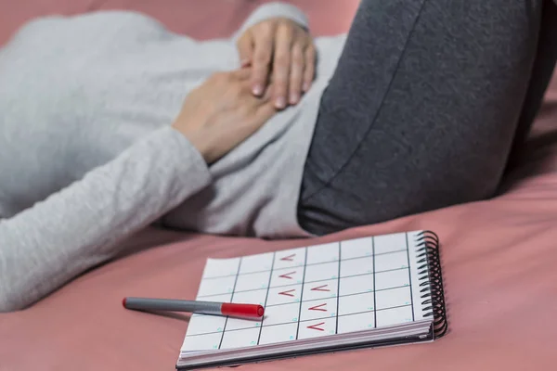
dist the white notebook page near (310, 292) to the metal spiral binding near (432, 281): 11.2 cm.
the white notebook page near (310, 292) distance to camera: 89.1 cm.
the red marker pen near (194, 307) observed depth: 89.7 cm.
